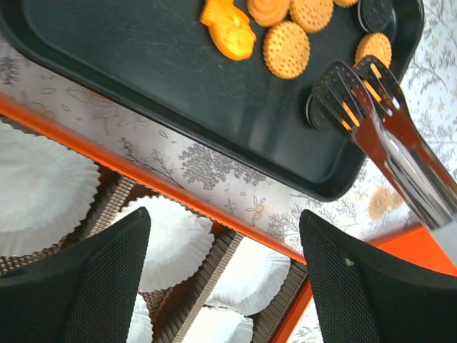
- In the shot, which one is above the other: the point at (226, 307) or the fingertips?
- The fingertips.
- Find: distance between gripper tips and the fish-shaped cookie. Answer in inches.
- About 6.4 in.
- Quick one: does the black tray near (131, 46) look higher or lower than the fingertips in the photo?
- Higher.
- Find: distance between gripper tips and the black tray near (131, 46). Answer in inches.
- About 6.0 in.
